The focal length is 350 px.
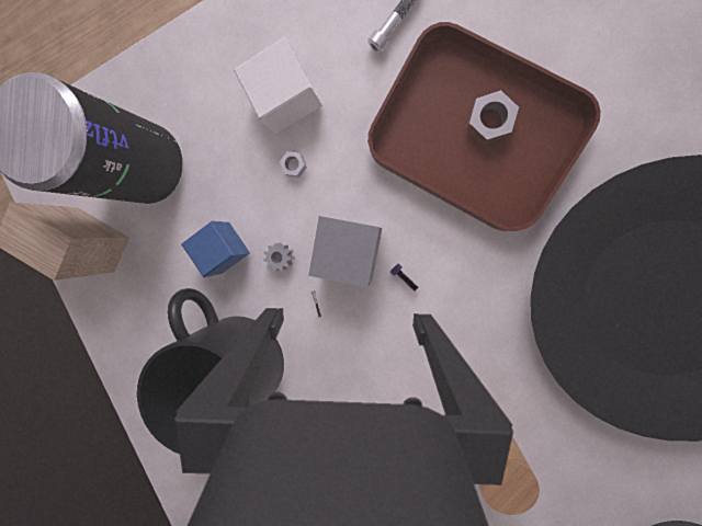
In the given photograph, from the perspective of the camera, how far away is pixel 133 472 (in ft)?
1.893

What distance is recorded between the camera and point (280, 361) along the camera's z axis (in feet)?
1.046

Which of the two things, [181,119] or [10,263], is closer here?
[181,119]

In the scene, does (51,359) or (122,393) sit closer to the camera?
(122,393)

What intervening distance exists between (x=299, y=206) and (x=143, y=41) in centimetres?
21.0

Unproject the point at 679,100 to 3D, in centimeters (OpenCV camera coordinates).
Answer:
(25.1, -12.4, 26.8)

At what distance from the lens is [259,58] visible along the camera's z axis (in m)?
0.268

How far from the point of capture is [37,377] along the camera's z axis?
508mm

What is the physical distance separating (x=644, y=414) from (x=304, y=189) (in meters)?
0.331

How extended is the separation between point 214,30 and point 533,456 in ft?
1.535

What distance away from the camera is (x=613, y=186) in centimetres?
26.3

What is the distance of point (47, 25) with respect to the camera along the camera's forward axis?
0.999 m

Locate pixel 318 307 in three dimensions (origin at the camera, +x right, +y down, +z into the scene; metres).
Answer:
(-0.029, 0.040, 0.317)

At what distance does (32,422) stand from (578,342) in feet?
2.182

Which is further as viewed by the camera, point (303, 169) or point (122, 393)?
point (122, 393)

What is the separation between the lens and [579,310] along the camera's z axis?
28.5 cm

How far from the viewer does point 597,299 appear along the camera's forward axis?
284mm
